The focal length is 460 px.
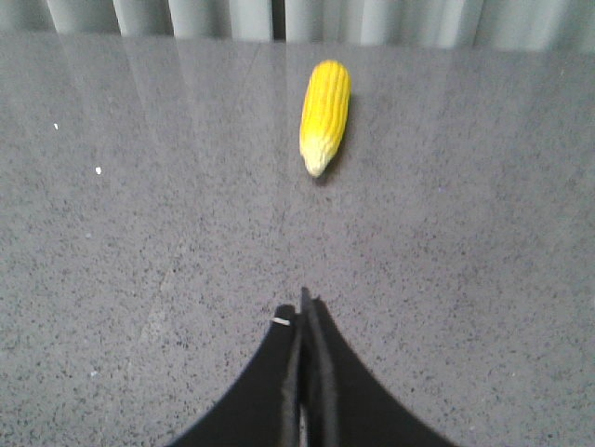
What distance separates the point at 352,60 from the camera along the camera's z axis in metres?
0.63

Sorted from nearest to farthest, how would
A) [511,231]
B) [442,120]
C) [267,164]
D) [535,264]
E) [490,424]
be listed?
[490,424] → [535,264] → [511,231] → [267,164] → [442,120]

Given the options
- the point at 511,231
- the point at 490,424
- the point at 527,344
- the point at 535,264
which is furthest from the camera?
the point at 511,231

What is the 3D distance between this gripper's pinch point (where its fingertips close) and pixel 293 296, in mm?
231

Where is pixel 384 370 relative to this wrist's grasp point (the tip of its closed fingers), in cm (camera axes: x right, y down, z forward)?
(5.6, 7.1, 18.6)

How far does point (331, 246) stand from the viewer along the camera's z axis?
38.2cm

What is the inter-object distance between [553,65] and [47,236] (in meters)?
0.64

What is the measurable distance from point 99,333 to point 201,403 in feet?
0.30

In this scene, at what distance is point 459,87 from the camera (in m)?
0.58

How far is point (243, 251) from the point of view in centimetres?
37.8

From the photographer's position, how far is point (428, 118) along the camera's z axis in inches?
20.58

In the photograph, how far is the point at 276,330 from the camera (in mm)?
97

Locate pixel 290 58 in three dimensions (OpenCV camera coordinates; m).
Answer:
(-0.006, -0.214, 0.638)

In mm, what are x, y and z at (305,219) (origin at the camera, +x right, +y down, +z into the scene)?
(10, 6, 405)

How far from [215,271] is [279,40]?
1.527 ft

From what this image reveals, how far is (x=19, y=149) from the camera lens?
0.48 m

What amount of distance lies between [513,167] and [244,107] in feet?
0.98

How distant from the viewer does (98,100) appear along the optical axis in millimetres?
557

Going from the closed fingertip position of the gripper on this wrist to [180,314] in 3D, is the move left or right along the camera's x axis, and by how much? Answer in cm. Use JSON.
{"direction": "left", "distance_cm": 8.6}

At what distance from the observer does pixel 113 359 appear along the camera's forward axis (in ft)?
1.01

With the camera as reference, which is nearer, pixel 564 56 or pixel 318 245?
pixel 318 245

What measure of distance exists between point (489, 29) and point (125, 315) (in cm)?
62.1

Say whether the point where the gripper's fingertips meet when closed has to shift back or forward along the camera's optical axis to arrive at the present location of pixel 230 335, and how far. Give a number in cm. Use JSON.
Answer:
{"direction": "forward", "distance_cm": 20.5}

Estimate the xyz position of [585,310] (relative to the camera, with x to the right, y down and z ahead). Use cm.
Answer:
(21.1, 7.1, 33.5)

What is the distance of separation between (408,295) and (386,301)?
18 mm

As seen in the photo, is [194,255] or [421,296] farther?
[194,255]

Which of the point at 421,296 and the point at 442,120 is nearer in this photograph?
the point at 421,296
